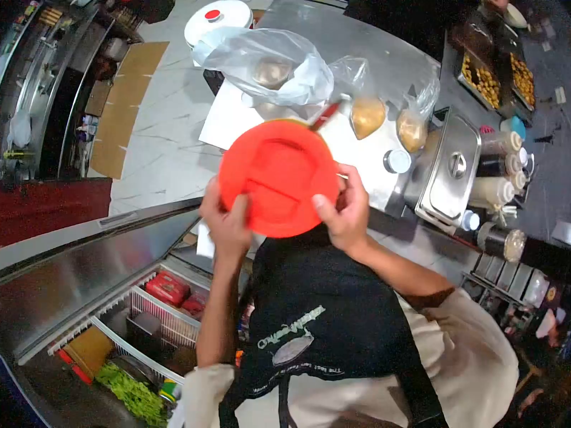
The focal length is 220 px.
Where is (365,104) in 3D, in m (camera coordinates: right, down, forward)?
(0.216, -0.297, 0.516)

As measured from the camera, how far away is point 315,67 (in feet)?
1.404

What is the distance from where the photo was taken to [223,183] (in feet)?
0.967

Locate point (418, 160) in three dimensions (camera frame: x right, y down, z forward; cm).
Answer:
(40.9, -16.3, 57.7)

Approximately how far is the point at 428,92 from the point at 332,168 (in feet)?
1.595

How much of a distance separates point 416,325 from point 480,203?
0.640 metres

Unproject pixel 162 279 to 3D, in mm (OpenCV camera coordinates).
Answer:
(-723, 384, 1100)

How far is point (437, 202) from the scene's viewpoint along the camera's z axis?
0.475 metres

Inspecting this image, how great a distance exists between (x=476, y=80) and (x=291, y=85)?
813 millimetres

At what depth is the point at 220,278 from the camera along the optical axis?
1.062ft

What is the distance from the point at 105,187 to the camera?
4.652ft

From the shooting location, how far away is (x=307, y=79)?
0.441 m

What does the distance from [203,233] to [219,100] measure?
1.536 ft

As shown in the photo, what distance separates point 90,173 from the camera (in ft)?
4.441

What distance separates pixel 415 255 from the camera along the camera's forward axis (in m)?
1.547

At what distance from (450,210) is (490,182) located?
16.9 centimetres

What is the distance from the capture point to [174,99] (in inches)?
52.33
